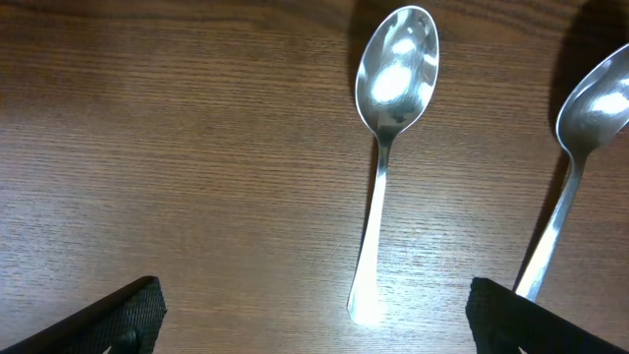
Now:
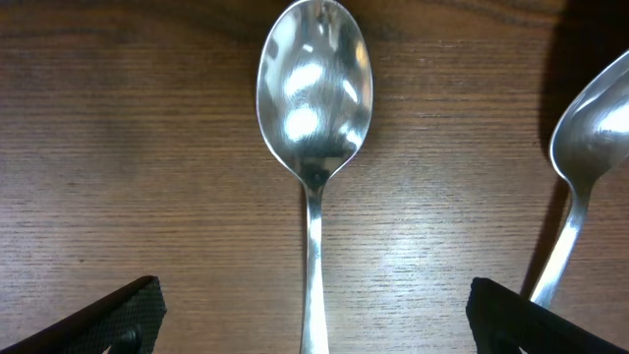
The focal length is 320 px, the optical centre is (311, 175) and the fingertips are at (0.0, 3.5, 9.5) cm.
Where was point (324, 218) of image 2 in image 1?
[388, 168]
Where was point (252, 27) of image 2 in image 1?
[355, 24]
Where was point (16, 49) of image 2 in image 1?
[194, 29]
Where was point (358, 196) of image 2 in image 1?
[413, 153]
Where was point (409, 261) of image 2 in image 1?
[445, 209]
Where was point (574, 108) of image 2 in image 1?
[575, 94]
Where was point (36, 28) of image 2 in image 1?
[212, 15]
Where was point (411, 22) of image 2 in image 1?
[464, 29]
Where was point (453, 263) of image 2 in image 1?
[479, 213]
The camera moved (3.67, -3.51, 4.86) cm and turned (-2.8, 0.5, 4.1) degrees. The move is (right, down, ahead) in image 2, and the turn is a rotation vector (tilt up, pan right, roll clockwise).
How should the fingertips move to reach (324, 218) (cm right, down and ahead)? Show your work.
Same point in image 1: (388, 168)
Lens distortion: small
Without the rotation = (388, 168) rotated by (2.8, -0.5, -4.1) degrees = (384, 147)
Shift in y = 147 - 218 = -71 px
Pixels from centre = 147 - 175 = -28 px
Depth = (focal length * move down - pixels from centre * move ahead) / shift = (320 * (-3.51) - (-28) * 4.86) / (-71) = (-1123.2 - (-136.08)) / (-71) = -987.12 / (-71) = 13.9 cm
Right of the camera = (x - centre x) * depth / focal length = (324 - 311) * 13.9 / 320 = 0.6 cm
Down from the camera = (y - centre y) * depth / focal length = (218 - 175) * 13.9 / 320 = 1.9 cm
Offset = (right, down, depth) - fingertips = (0.6, 1.9, 13.9) - (0.0, 3.5, 9.5) = (0.6, -1.6, 4.4) cm
Between the fingers? no
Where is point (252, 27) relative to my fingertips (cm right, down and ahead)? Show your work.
Same point in image 1: (355, 24)
Lens distortion: small
Without the rotation = (355, 24) rotated by (2.8, -0.5, -4.1) degrees = (341, 2)
Shift in x = 341 - 252 = 89 px
Pixels from centre = 341 - 311 = 30 px
Depth = (focal length * move right - pixels from centre * move ahead) / shift = (320 * 3.67 - 30 * 4.86) / 89 = (1174.4 - 145.8) / 89 = 1028.6 / 89 = 11.6 cm
Right of the camera = (x - centre x) * depth / focal length = (252 - 311) * 11.6 / 320 = -2.1 cm
Down from the camera = (y - centre y) * depth / focal length = (27 - 175) * 11.6 / 320 = -5.4 cm
Offset = (right, down, depth) - fingertips = (-2.1, -5.4, 11.6) - (0.0, 3.5, 9.5) = (-2.1, -8.9, 2.1) cm
Between the fingers? no
